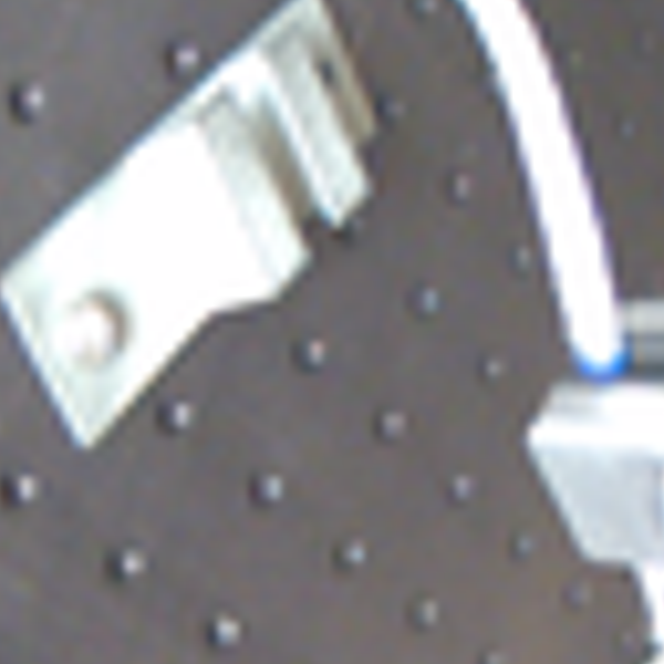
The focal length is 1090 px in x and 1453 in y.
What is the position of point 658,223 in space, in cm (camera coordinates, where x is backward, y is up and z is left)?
(-30.9, 2.5, -9.6)

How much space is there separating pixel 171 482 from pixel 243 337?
28mm

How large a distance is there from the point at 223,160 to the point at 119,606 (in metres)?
0.067

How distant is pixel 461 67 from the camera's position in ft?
0.867

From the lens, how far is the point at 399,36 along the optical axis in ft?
0.830

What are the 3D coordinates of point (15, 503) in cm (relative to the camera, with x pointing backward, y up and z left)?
(-19.2, -2.3, 5.8)

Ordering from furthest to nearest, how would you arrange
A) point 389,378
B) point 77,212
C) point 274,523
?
point 389,378 > point 274,523 > point 77,212

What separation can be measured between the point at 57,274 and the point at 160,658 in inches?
2.34

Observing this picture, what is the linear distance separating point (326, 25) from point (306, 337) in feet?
0.170

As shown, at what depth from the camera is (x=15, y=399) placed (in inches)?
7.61

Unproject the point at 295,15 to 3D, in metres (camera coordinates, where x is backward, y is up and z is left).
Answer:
(-0.233, 0.052, 0.008)

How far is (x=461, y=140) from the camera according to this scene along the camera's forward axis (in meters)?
0.263

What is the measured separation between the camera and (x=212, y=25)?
0.731ft

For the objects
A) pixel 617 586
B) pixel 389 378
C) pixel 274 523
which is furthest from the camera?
pixel 617 586

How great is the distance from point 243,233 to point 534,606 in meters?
0.121

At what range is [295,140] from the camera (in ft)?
0.668

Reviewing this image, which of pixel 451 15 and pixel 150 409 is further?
pixel 451 15

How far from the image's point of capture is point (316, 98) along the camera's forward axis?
0.203 meters

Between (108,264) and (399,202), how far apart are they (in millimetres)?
75

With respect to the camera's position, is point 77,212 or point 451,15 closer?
point 77,212

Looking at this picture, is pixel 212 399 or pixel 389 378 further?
pixel 389 378

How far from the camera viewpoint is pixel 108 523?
0.666ft

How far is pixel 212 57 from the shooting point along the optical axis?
0.729ft
